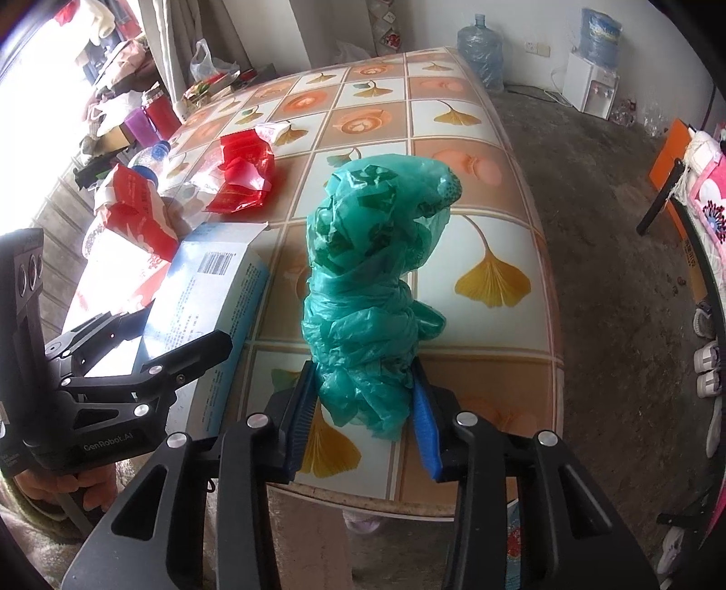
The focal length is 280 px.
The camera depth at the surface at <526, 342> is 14cm.
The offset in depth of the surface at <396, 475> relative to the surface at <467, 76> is -19cm.
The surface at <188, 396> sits 13cm from the camera.
